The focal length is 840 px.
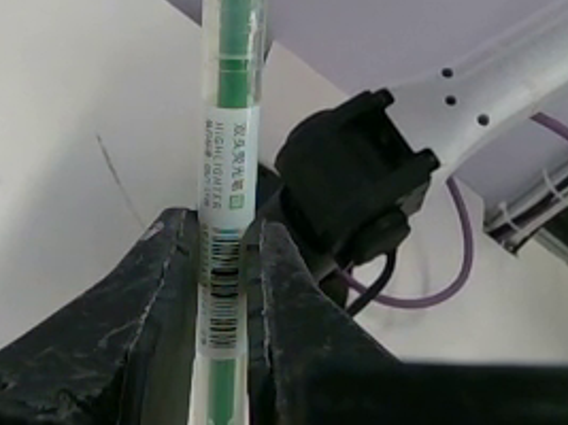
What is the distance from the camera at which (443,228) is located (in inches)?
31.21

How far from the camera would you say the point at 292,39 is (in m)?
0.781

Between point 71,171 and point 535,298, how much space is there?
0.494m

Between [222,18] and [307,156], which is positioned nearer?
[222,18]

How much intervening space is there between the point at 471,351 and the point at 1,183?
1.333 ft

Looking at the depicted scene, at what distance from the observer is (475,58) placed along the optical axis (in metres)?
0.498

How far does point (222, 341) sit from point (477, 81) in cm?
37.8

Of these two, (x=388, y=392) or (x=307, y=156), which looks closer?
(x=388, y=392)

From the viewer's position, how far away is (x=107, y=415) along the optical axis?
7.1cm

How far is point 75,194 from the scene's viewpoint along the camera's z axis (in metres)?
0.518

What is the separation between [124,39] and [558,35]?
1.087ft

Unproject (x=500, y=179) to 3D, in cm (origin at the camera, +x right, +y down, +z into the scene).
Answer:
(21.6, -3.4, 84.2)

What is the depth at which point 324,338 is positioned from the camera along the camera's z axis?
9.1 centimetres

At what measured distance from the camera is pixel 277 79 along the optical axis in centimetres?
75.0

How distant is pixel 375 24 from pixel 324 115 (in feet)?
0.983

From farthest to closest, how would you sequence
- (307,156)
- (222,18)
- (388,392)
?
(307,156) > (222,18) > (388,392)

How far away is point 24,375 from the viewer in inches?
3.07

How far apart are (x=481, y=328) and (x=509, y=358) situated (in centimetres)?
3.4

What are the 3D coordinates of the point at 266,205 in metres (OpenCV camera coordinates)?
(-0.012, -0.006, 0.558)

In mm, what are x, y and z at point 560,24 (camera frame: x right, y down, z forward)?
(165, -112, 495)

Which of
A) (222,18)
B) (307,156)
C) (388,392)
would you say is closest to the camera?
(388,392)

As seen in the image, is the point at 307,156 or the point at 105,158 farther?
the point at 105,158

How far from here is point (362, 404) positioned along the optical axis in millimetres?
34
